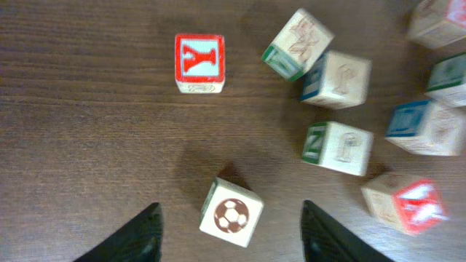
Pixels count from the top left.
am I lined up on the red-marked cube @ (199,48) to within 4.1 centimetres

no

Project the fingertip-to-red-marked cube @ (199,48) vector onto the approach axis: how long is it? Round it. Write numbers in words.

eight centimetres

